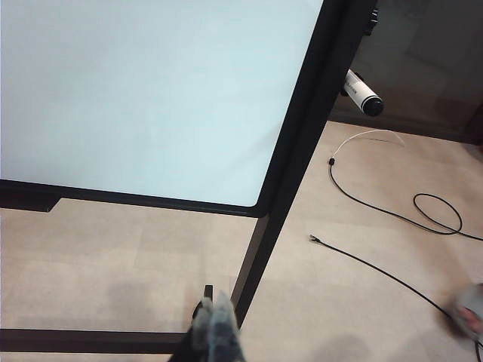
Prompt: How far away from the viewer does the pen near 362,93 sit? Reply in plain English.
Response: The range from the camera to the pen near 362,93 is 0.274 m.

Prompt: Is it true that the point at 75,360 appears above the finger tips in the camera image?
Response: No.

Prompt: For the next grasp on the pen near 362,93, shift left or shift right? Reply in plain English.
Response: The side of the gripper that the pen near 362,93 is on is the right.

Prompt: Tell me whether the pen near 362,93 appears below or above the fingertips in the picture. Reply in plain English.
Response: The pen near 362,93 appears above the fingertips in the picture.

